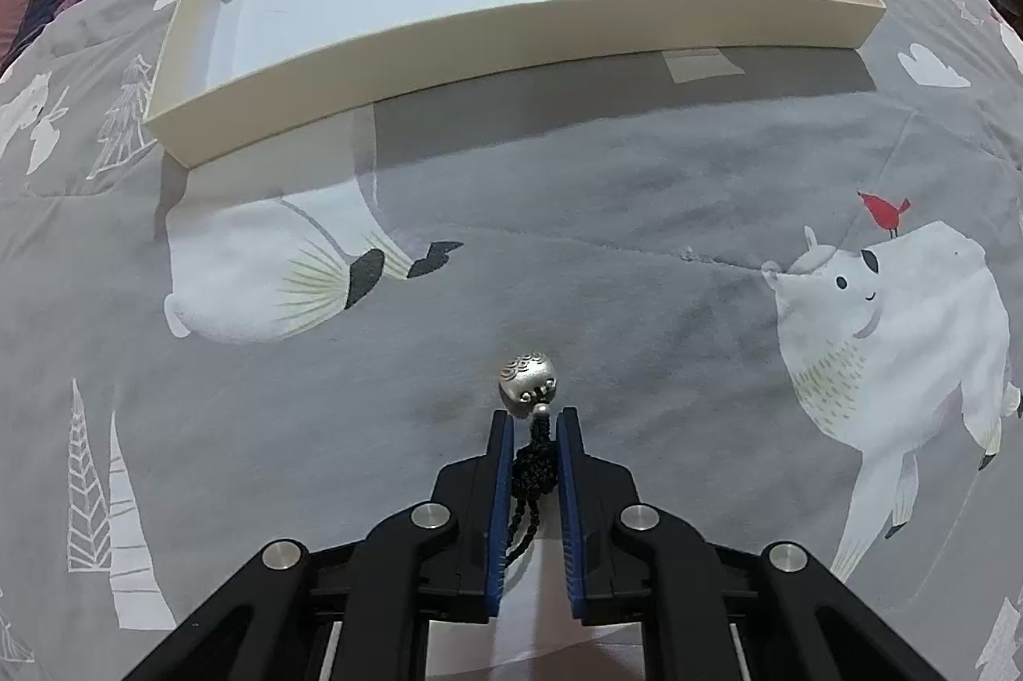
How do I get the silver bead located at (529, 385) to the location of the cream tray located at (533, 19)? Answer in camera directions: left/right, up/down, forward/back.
0.001 metres right; 0.119 metres up; 0.012 metres forward

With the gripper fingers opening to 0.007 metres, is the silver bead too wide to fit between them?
Yes

